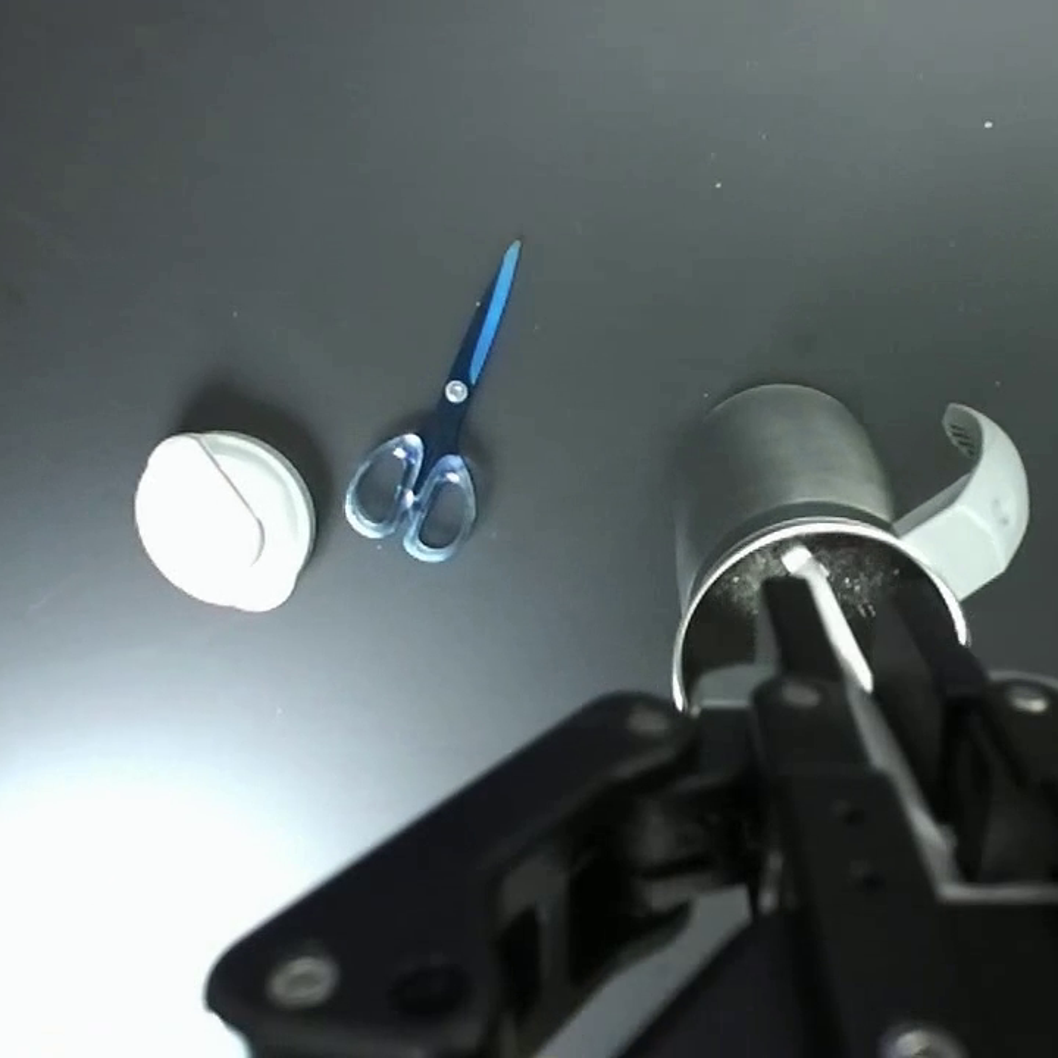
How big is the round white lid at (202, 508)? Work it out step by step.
True size ≈ 8.7 cm
Edge pixels: (140, 482), (306, 553)
Apparent size = √((306 − 140)² + (553 − 482)²) = 181 px
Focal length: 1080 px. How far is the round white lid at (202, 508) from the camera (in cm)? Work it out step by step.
Depth = focal length × true size / apparent size = 1080 × 8.7 / 181 = 51.9 cm
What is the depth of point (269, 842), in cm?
60.3
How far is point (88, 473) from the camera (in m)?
0.55
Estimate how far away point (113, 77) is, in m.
0.49
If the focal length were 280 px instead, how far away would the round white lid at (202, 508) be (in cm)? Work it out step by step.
Depth = focal length × true size / apparent size = 280 × 8.7 / 181 = 13.5 cm
